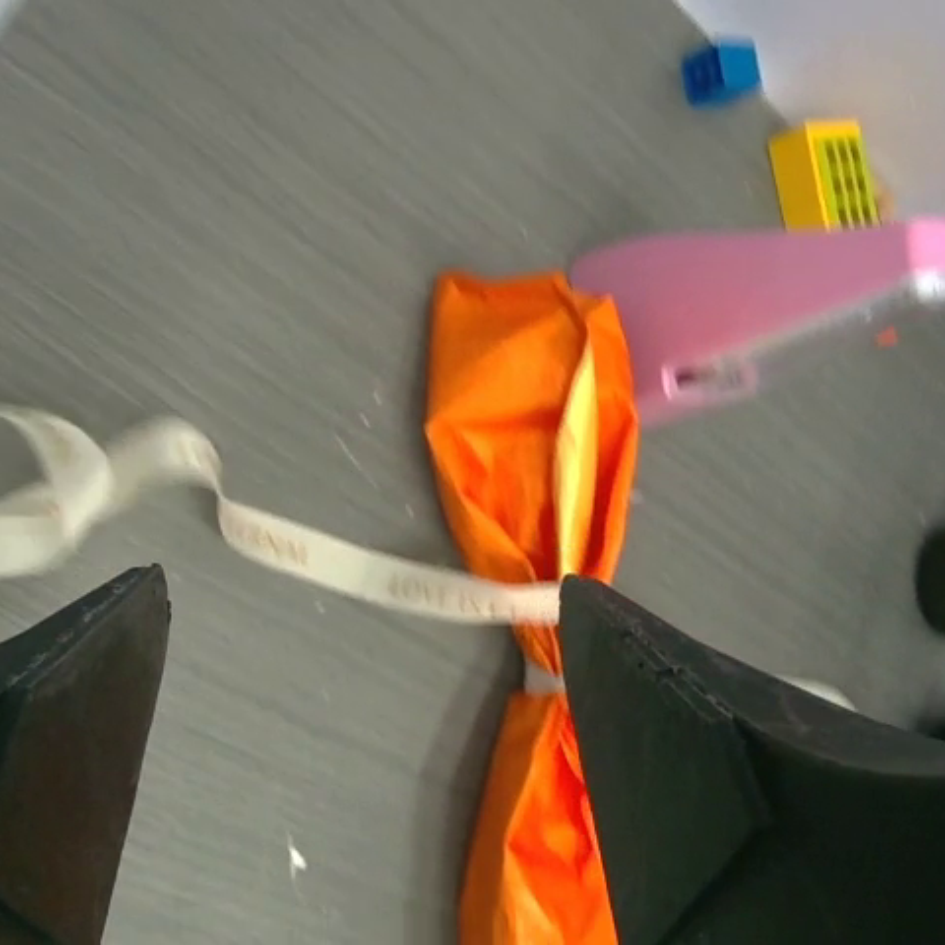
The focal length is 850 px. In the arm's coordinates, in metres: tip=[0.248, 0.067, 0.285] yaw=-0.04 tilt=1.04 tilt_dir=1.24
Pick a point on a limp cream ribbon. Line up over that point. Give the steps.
Limp cream ribbon: pixel (28, 526)
Spot straight below the gripper: (93, 567)
Error right in the picture ≈ -0.031 m
Error up in the picture ≈ 0.018 m
Picture right, in the arm's axes = (cos(yaw), sin(yaw)) = (cos(-0.04), sin(-0.04)) = (0.999, -0.040)
Picture up, in the arm's axes = (-sin(yaw), cos(yaw)) = (0.040, 0.999)
Move = error right · picture right + error up · picture up = -0.031 · (0.999, -0.040) + 0.018 · (0.040, 0.999) = (-0.030, 0.019) m
Goal = tip + move = (0.248, 0.067) + (-0.030, 0.019) = (0.218, 0.086) m
Length of the move = √((-0.030)² + 0.019²) = 0.036 m
Lined up before the move (within 0.02 m)? 0.036 ≥ 0.02, so no
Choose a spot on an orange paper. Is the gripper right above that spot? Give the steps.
Orange paper: pixel (532, 428)
Spot straight below the gripper: (93, 567)
Error right in the picture ≈ 0.206 m
Error up in the picture ≈ 0.072 m
Picture right, in the arm's axes = (cos(yaw), sin(yaw)) = (cos(-0.04), sin(-0.04)) = (0.999, -0.040)
Picture up, in the arm's axes = (-sin(yaw), cos(yaw)) = (0.040, 0.999)
Move = error right · picture right + error up · picture up = 0.206 · (0.999, -0.040) + 0.072 · (0.040, 0.999) = (0.209, 0.064) m
Goal = tip + move = (0.248, 0.067) + (0.209, 0.064) = (0.457, 0.131) m
Length of the move = √(0.209² + 0.064²) = 0.219 m
Lined up (within 0.02 m)? 0.219 ≥ 0.02, so no
